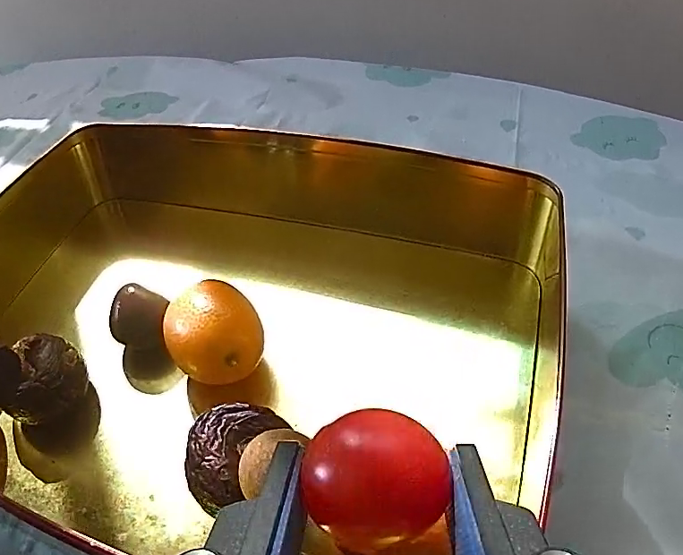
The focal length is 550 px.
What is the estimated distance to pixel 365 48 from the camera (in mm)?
517

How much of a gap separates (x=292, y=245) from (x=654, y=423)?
0.567 feet

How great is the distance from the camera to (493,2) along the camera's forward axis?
1.460 ft

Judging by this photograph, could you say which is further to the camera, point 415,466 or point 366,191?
point 366,191

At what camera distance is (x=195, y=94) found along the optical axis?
38.5 centimetres

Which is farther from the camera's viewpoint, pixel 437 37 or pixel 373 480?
pixel 437 37

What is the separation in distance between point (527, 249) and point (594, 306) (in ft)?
0.128

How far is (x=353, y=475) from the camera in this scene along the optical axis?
9.9 centimetres

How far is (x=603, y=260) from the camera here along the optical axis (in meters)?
0.241

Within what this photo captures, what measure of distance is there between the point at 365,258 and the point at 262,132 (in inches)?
2.85

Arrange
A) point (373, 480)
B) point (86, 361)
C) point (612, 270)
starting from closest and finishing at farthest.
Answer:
point (373, 480)
point (86, 361)
point (612, 270)

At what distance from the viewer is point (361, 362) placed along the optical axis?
0.672ft

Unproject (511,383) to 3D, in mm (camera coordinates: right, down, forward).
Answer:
(63, 39, 194)

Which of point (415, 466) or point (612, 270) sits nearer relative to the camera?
point (415, 466)

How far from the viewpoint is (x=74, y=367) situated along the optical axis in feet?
0.613

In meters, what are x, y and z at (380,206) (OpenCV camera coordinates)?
(0.017, -0.031, 0.242)

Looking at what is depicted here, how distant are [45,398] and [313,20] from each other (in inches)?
18.09

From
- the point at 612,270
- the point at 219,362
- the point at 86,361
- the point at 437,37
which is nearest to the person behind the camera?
the point at 219,362

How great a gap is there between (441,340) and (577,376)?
0.055 m

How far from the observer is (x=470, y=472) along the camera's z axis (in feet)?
0.326

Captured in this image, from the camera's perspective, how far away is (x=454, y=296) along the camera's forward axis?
0.227m

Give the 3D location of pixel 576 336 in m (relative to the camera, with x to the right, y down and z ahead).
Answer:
(0.095, 0.023, 0.209)

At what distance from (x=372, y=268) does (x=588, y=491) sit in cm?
12.9
